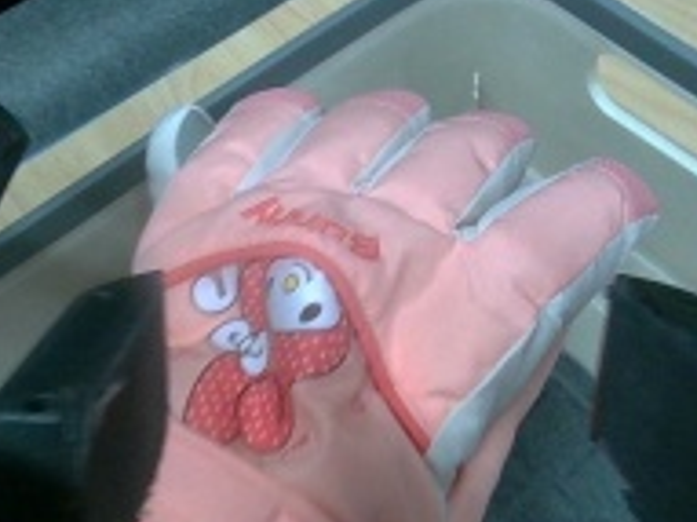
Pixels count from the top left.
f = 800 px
Where along the depth axis is the surface at 286,250, counting from the camera? Report lengths in cm. Answer: About 16.8 centimeters
Where along the depth axis is the surface at 355,279, counting from the camera? Report lengths in cm. Answer: About 16.4 centimeters
Where along the depth axis is the surface at 78,246, counting from the camera? Report lengths in cm. Answer: About 23.2 centimeters
